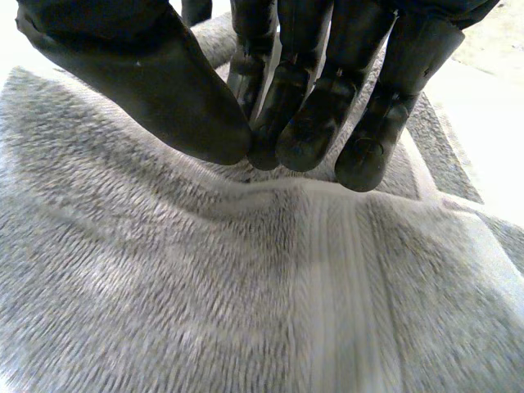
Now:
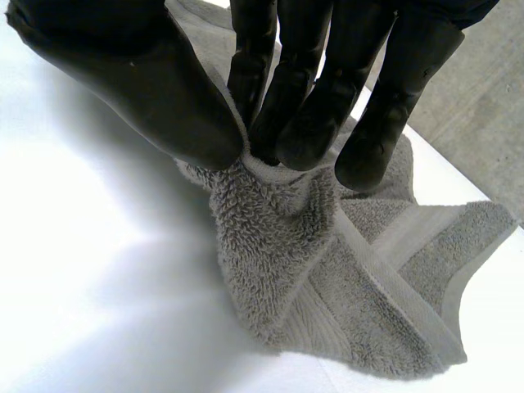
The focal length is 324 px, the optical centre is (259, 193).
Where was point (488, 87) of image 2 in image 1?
out of view
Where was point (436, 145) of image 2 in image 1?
out of view
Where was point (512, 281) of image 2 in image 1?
out of view
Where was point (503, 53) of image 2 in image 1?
out of view
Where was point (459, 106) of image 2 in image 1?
out of view
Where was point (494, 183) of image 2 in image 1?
out of view
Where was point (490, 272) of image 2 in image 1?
out of view
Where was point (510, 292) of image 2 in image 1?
out of view
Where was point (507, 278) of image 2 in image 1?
out of view
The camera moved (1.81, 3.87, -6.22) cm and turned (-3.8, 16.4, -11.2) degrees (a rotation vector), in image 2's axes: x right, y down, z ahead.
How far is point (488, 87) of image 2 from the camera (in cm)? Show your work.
In image 1: out of view, so can't triangulate
Depth by eye ~ 55.9 cm
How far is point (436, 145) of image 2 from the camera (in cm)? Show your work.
In image 1: out of view, so can't triangulate
Depth by eye ~ 62.9 cm
